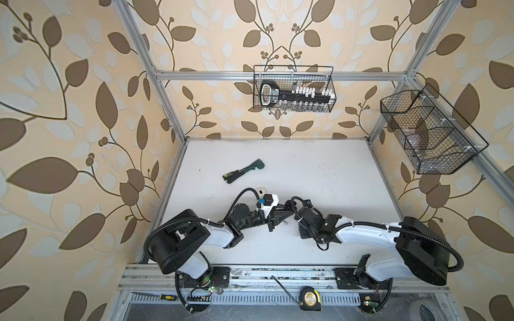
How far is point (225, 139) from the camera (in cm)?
123.2
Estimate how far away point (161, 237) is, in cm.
46.3
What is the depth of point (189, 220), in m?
0.494
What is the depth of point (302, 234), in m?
0.776
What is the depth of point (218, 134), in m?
1.240
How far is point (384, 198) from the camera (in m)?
0.968
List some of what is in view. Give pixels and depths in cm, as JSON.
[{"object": "green black rivet tool", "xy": [259, 164], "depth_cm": 108.6}]
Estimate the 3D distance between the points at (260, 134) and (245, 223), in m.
0.682
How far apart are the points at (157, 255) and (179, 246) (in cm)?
5.1
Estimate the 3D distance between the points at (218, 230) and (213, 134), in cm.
78.1
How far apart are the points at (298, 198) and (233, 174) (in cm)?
41.7
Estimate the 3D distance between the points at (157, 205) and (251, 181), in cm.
49.1
